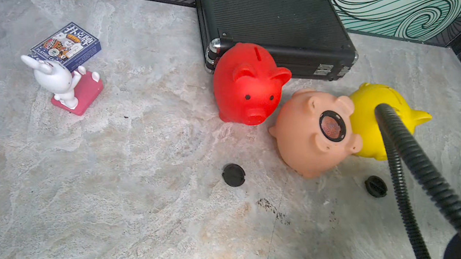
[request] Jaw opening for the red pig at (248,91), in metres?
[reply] 0.111 m
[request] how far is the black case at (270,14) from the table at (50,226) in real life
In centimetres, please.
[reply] 48.3 cm
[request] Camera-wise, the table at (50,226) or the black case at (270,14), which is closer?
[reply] The table
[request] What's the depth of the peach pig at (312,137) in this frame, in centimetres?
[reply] 33.9 cm
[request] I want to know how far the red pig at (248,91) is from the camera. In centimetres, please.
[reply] 35.4 cm
